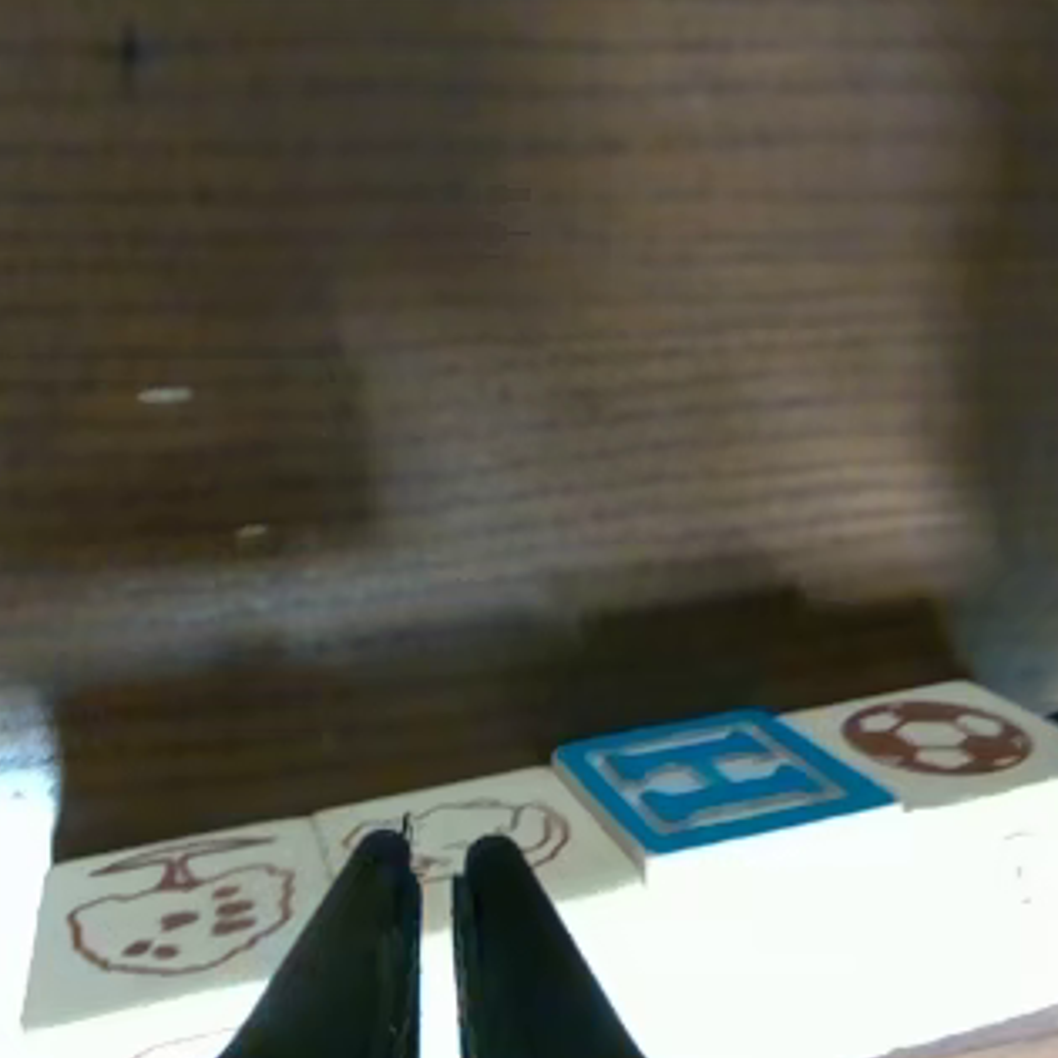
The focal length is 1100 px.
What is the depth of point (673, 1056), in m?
0.11
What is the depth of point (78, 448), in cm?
11.7
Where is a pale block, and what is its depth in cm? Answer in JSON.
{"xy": [1016, 794], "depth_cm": 11.9}
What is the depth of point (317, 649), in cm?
12.8
